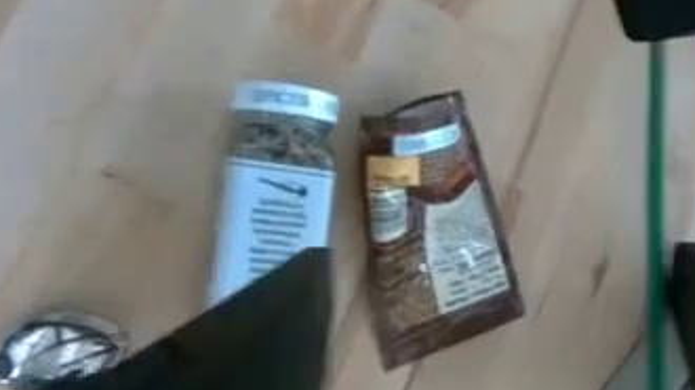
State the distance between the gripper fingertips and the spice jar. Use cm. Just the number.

18.0

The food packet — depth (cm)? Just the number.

33.6

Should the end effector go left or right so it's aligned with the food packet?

left

